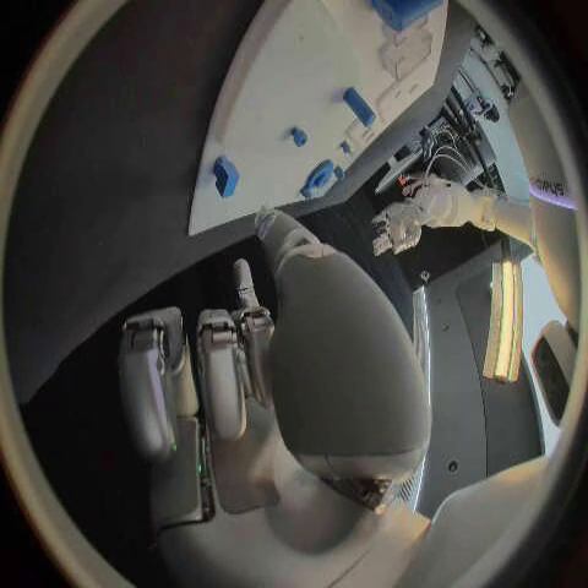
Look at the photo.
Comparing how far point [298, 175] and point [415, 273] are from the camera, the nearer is point [298, 175].
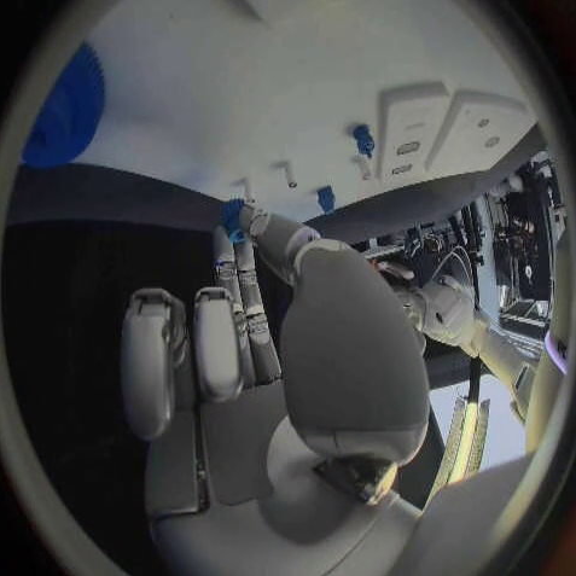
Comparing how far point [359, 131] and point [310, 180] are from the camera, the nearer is point [359, 131].
